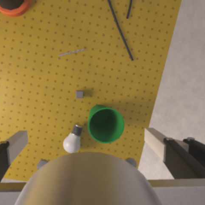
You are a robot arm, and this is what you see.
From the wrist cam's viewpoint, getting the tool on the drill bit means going up.
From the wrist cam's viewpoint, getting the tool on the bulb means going down.
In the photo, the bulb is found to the left of the gripper.
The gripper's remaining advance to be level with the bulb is 25.5 centimeters.
